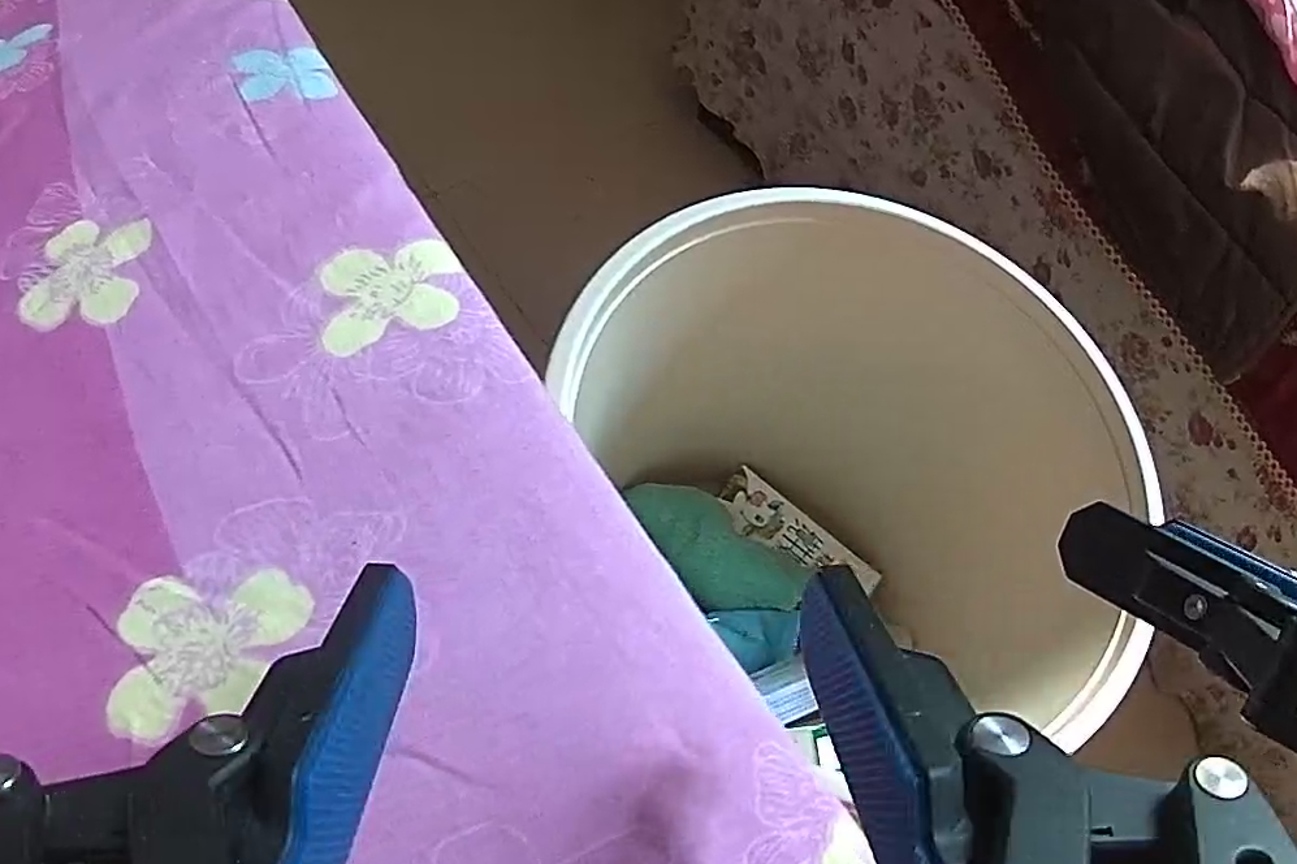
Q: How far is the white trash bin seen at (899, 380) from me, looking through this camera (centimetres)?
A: 41.1 centimetres
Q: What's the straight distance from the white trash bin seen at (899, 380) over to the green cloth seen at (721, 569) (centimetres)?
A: 14.4 centimetres
